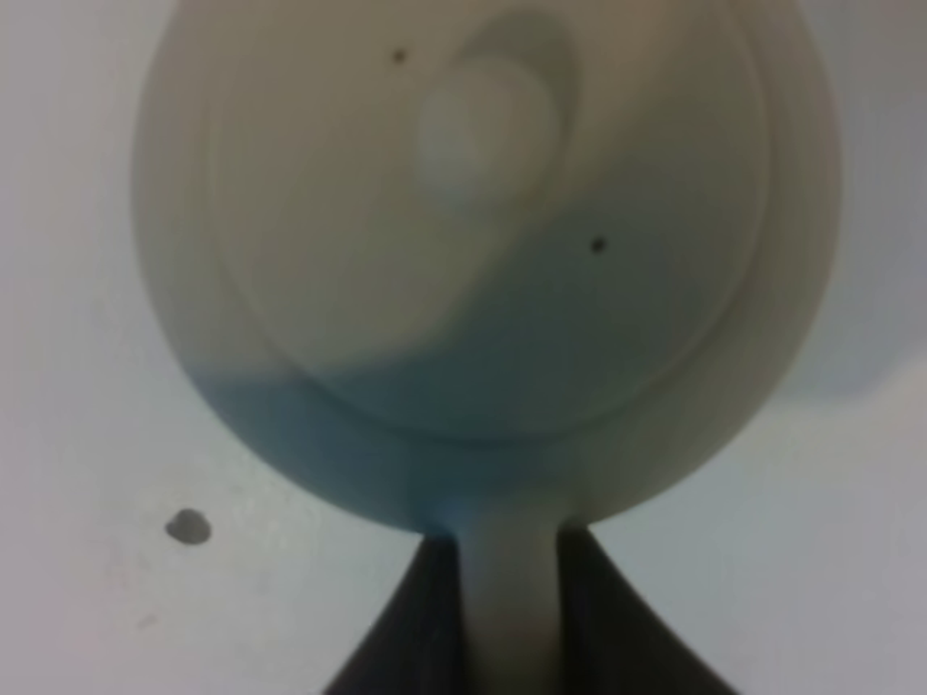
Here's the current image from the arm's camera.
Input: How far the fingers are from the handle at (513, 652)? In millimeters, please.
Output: approx. 21 millimeters
